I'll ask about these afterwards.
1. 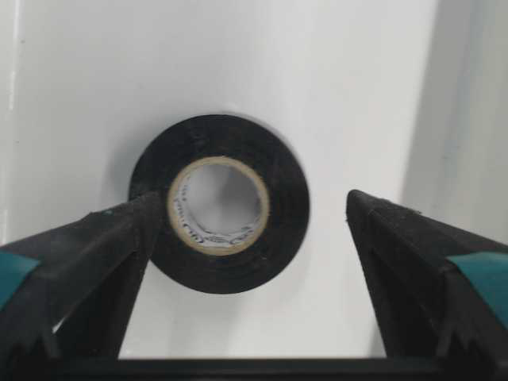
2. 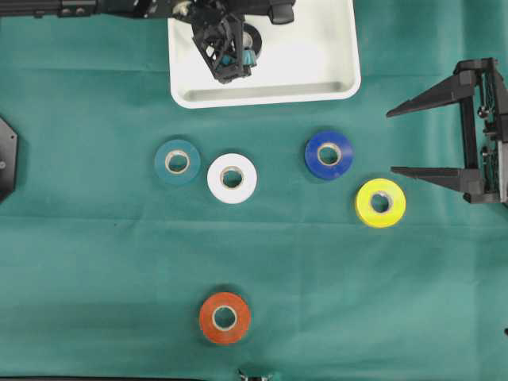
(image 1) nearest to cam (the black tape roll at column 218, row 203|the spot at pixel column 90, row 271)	the spot at pixel column 90, row 271
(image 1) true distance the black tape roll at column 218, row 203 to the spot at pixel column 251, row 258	2.8 centimeters
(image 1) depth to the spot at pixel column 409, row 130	19.2 centimeters
